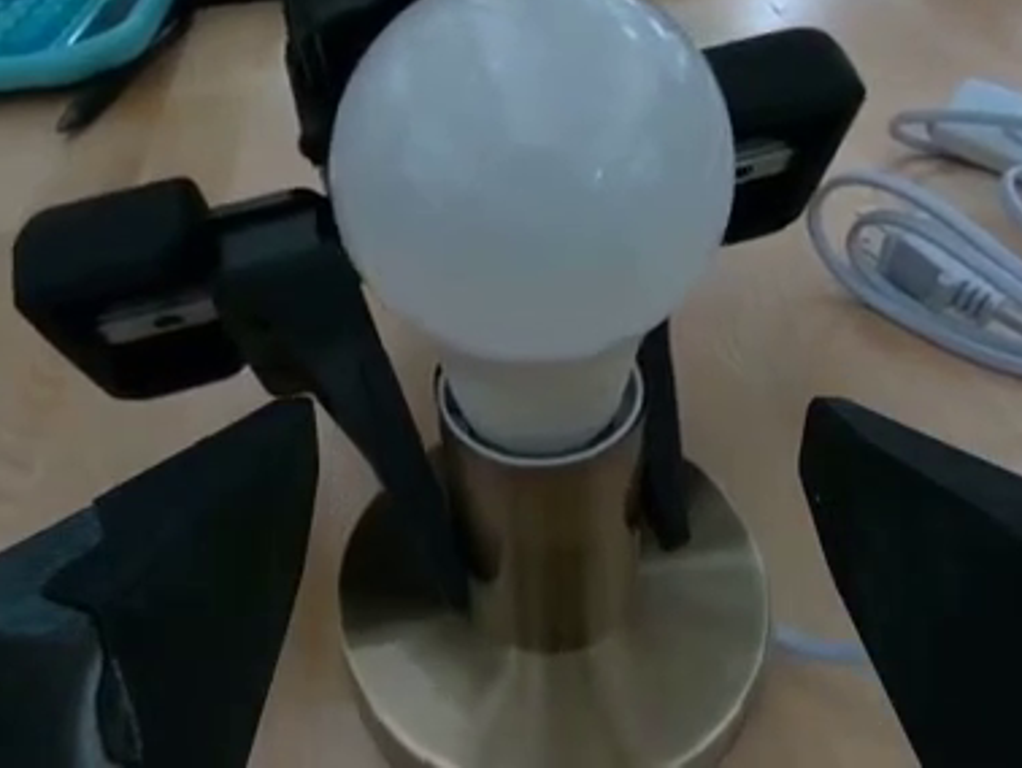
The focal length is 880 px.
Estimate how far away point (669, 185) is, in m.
0.106
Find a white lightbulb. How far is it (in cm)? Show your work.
Position in the image: (531, 144)
Edges: (349, 83), (686, 295)
Size in pixels = sqrt((686 - 349)**2 + (295 - 83)**2) = 398 px
True size ~ 5.0 cm
Distance = focal length * true size / size in pixels = 880 * 5.0 / 398 = 11.1 cm
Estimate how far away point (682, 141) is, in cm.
10.7
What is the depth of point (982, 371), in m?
0.265
